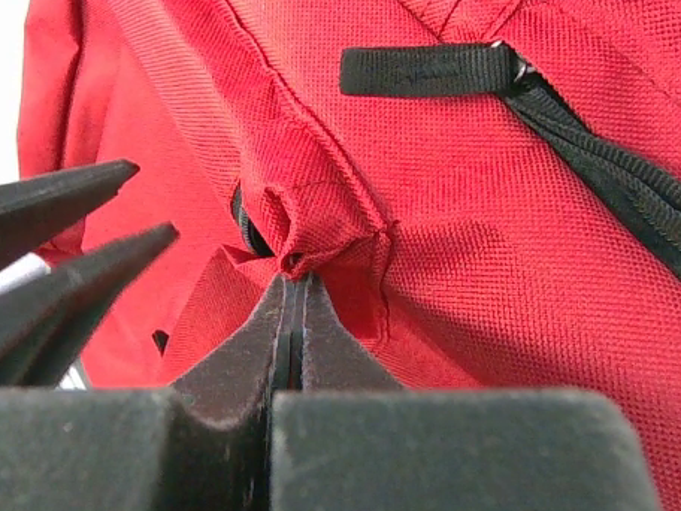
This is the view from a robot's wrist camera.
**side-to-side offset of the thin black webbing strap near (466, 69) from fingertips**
right by 4.1 centimeters

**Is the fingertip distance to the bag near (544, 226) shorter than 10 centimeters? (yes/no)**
yes

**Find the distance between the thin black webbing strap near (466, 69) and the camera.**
14.4 centimeters

